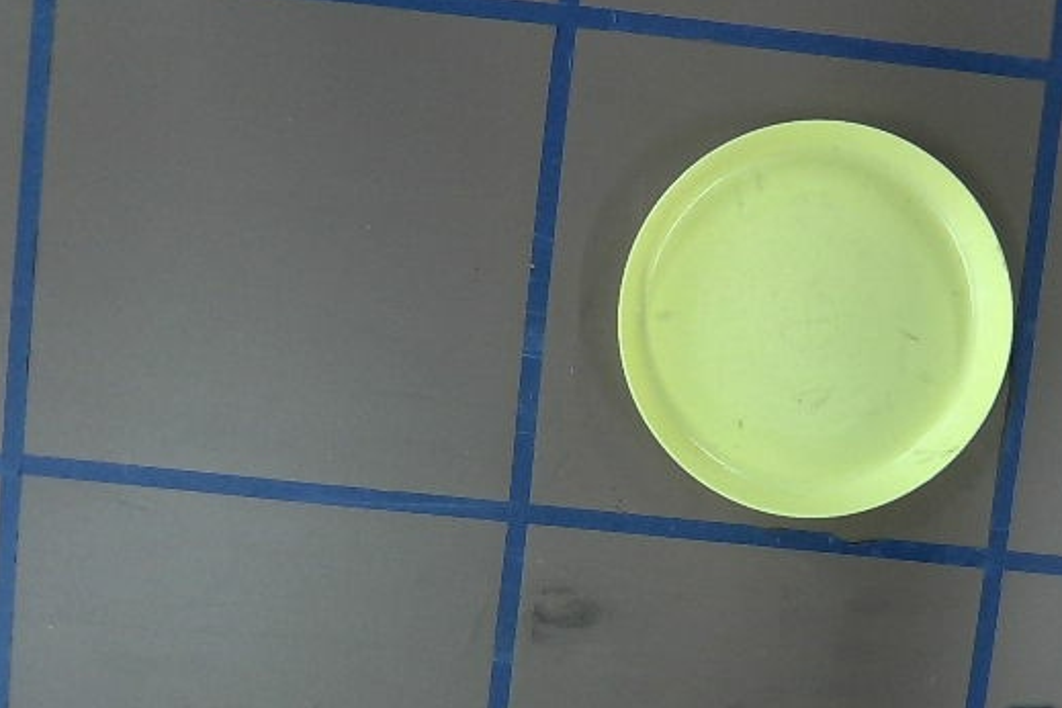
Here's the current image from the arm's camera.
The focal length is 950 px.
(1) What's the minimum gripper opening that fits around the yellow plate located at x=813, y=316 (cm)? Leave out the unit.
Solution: 18.7
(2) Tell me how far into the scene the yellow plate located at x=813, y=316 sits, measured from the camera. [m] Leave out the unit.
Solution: 0.456
